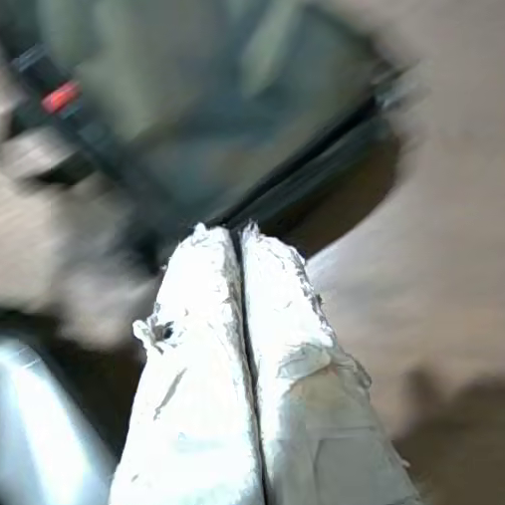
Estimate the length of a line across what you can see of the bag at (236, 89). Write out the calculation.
Physical span ≈ 30.5 cm
Endpoints: (20, 89), (393, 89)
Span in pixels = 393 - 20 = 373 px
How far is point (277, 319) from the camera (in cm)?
9.3
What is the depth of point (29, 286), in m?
0.70
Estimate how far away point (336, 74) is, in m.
0.45
